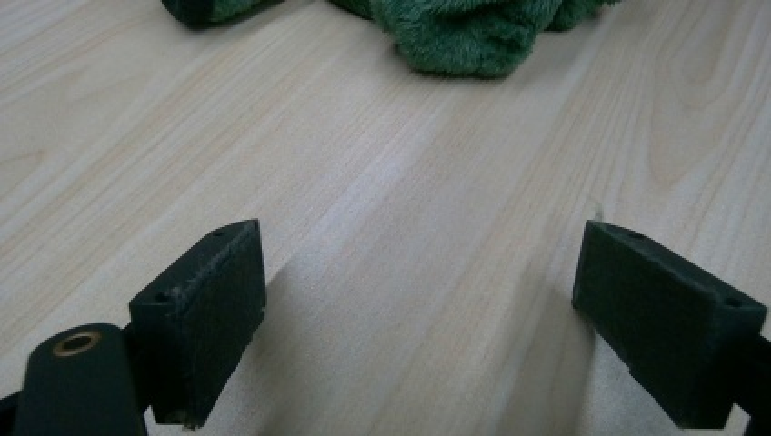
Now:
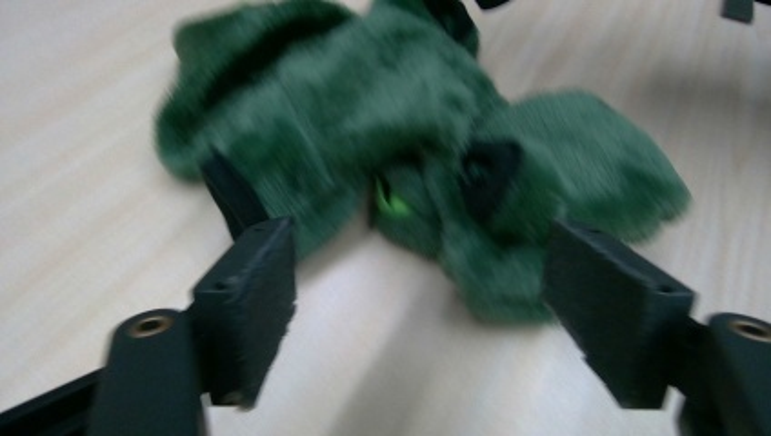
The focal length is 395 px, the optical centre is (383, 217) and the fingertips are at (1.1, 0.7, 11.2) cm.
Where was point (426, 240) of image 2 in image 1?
[361, 4]
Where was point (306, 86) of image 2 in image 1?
out of view
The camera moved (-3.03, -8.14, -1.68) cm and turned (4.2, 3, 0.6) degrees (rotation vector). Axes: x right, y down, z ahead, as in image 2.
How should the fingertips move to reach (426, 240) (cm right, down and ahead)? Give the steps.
Same point in image 1: (361, 4)
Lens distortion: small
Without the rotation = (361, 4) rotated by (-4.2, -3, -0.6) degrees = (339, 40)
Disparity in y = 40 − 240 = -200 px
Pixels from centre = 40 − 217 = -177 px
Depth = (focal length × move down − pixels from centre × move ahead) / disparity = (395 × (-8.14) − (-177) × (-1.68)) / (-200) = (-3215.3 − 297.36) / (-200) = -3512.66 / (-200) = 17.6 cm
Right of the camera = (x − centre x) × depth / focal length = (426 − 383) × 17.6 / 395 = 1.9 cm
Down from the camera = (y − centre y) × depth / focal length = (240 − 217) × 17.6 / 395 = 1.0 cm
Offset = (right, down, depth) − fingertips = (1.9, 1.0, 17.6) − (1.1, 0.7, 11.2) = (0.8, 0.3, 6.4) cm
Would the fingertips close on that exact spot? no
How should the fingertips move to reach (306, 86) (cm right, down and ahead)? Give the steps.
Same point in image 1: out of view, so can't triangulate
Depth ≈ 16.3 cm
Right of the camera = (x − centre x) × depth / focal length = (306 − 383) × 16.3 / 395 = -3.2 cm
Down from the camera = (y − centre y) × depth / focal length = (86 − 217) × 16.3 / 395 = -5.4 cm
Offset = (right, down, depth) − fingertips = (-3.2, -5.4, 16.3) − (1.1, 0.7, 11.2) = (-4.3, -6.1, 5.1) cm
Would the fingertips close on that exact spot? no
